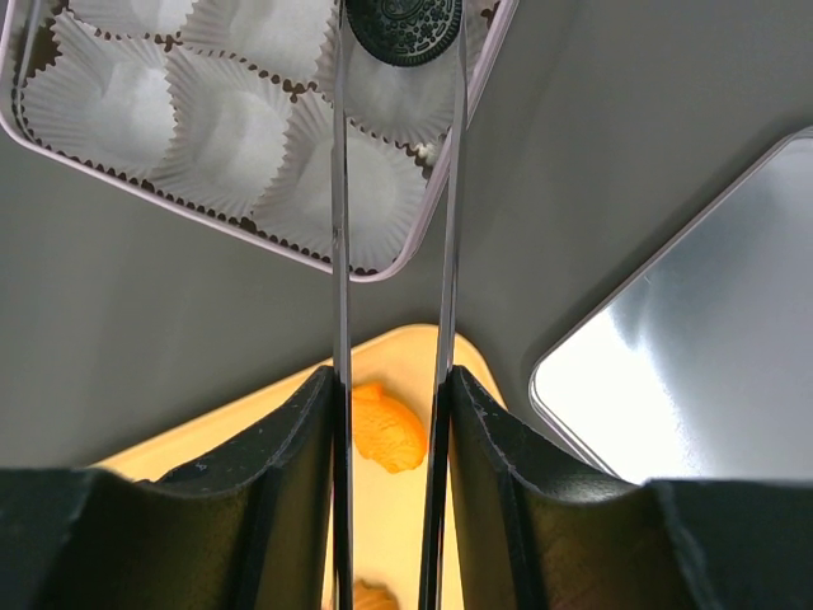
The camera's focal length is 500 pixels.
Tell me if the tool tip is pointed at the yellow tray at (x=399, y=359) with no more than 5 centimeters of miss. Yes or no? no
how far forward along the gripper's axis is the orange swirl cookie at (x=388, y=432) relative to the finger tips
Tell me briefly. Close to 3 centimeters.
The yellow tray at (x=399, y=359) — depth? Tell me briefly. Roughly 26 centimeters from the viewpoint.
